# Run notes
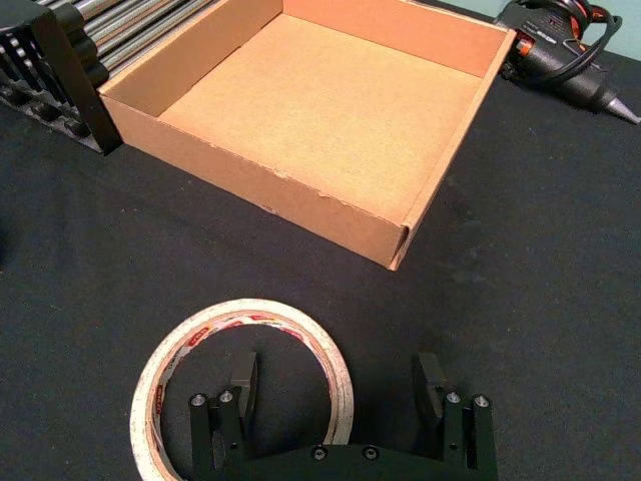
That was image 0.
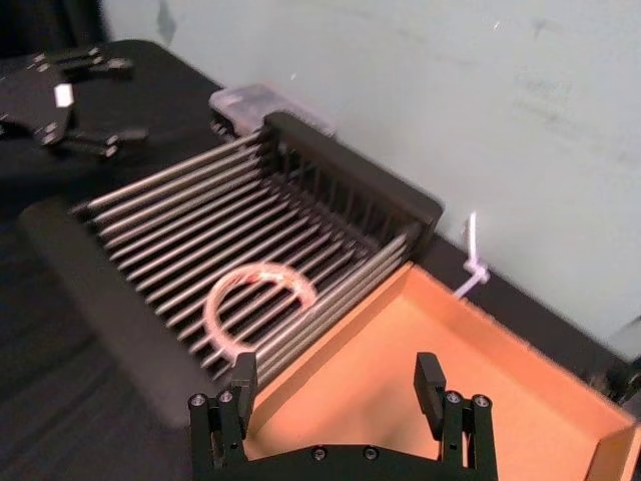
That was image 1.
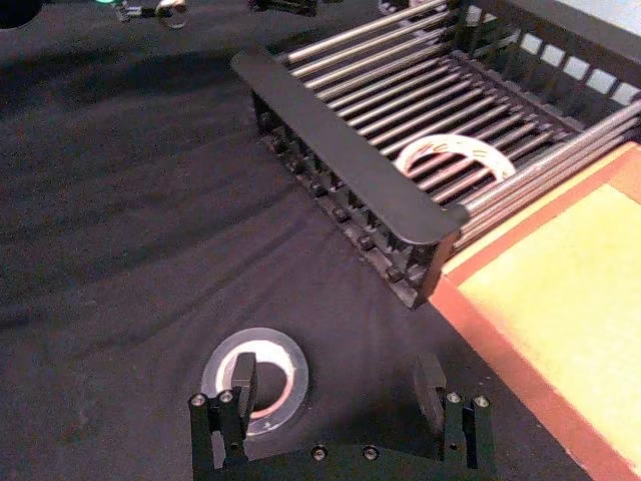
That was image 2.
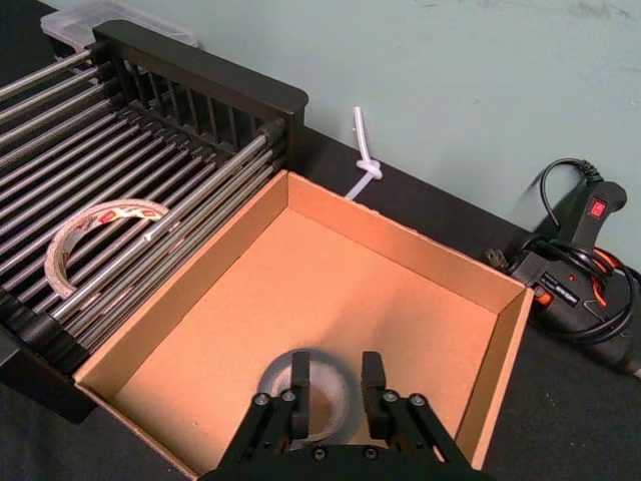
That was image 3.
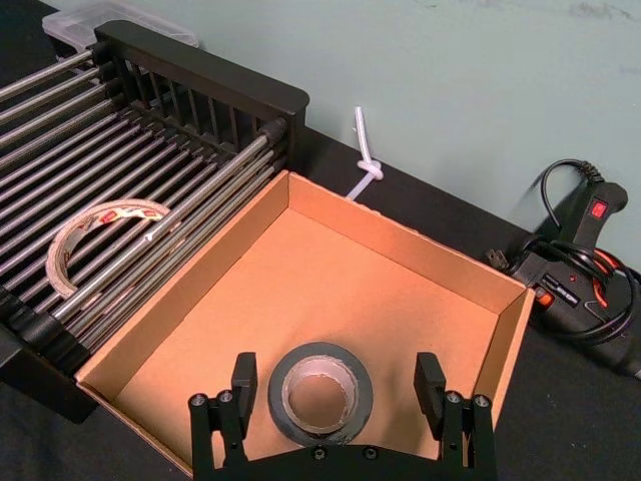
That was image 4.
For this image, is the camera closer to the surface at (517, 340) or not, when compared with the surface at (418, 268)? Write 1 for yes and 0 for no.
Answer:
1
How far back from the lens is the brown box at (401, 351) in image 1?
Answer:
33.4 cm
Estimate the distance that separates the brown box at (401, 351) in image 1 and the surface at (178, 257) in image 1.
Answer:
22.3 cm
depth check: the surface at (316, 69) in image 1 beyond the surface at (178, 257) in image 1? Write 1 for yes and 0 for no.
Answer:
1
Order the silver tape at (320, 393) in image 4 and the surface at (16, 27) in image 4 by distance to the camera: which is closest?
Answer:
the silver tape at (320, 393) in image 4
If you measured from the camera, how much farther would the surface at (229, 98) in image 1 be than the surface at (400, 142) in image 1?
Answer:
8.1 cm
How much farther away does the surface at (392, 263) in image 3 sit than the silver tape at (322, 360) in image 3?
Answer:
5.7 cm
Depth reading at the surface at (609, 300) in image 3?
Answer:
26.1 cm
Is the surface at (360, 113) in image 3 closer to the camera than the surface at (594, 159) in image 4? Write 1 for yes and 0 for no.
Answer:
0
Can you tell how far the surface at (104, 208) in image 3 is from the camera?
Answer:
29.9 cm
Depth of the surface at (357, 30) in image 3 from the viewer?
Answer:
31.9 cm
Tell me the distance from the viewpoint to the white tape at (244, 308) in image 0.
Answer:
19.2 cm
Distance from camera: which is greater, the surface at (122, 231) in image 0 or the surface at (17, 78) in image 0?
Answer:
the surface at (17, 78) in image 0
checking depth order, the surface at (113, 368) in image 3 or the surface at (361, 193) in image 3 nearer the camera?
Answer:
the surface at (113, 368) in image 3
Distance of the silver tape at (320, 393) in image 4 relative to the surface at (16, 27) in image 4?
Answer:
61.3 cm
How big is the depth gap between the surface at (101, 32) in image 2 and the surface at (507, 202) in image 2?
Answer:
27.7 cm
